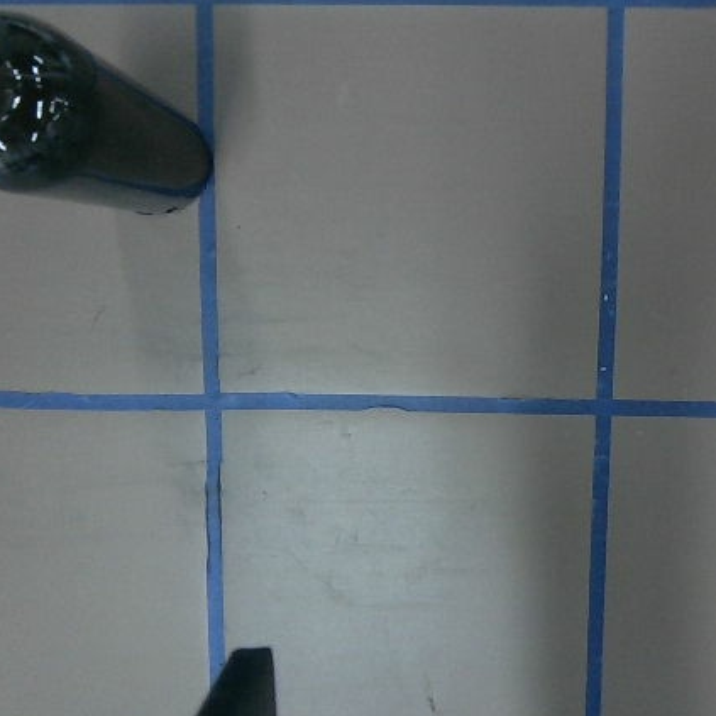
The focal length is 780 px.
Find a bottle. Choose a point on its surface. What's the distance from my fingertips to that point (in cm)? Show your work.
Where the fingertips would meet: pixel (508, 663), depth ≈ 16.0 cm
Bottle: pixel (34, 117), depth ≈ 30.3 cm
Forward = object depth - fingertip depth = 30.3 - 16.0 = 14.3 cm
Right of the fingertips ≈ -17.3 cm
Down from the fingertips ≈ -16.0 cm
Distance = sqrt(forward^2 + right^2 + down^2) = sqrt(14.3^2 + (-17.3)^2 + (-16.0)^2) = 27.6 cm
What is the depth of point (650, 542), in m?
0.488
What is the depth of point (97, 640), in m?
0.504
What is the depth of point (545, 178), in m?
0.466
